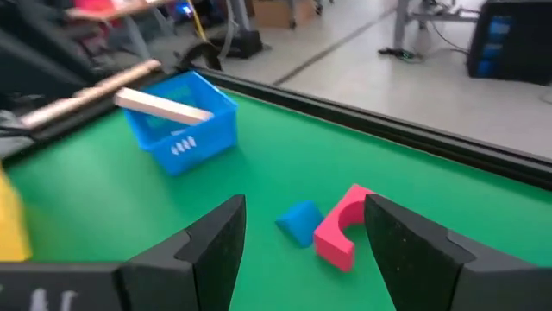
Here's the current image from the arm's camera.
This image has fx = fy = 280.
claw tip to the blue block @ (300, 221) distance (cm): 13.6
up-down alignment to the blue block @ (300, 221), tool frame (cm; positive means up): -8.0
